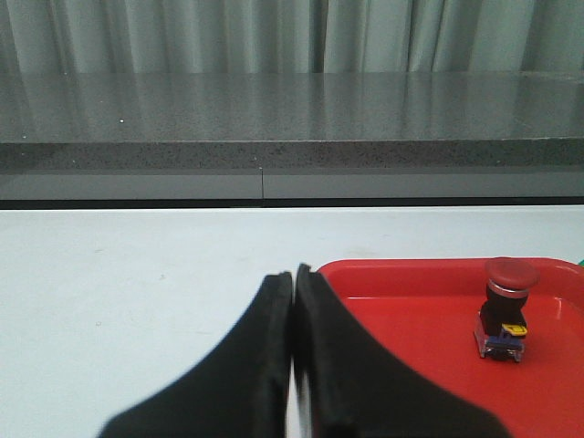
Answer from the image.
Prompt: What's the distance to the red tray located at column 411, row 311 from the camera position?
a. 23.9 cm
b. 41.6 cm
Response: b. 41.6 cm

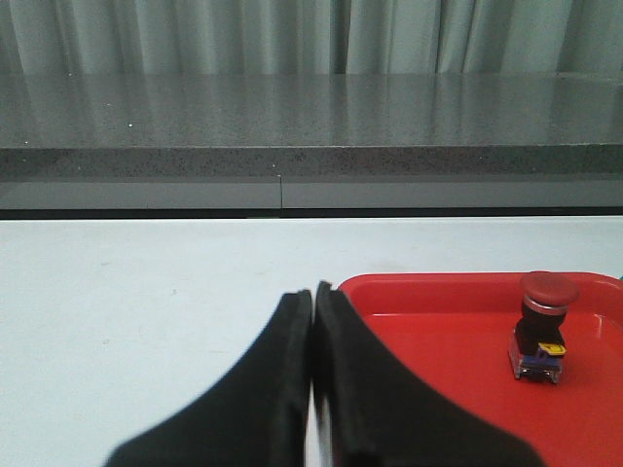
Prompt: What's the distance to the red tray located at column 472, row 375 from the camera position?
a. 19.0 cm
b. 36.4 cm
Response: b. 36.4 cm

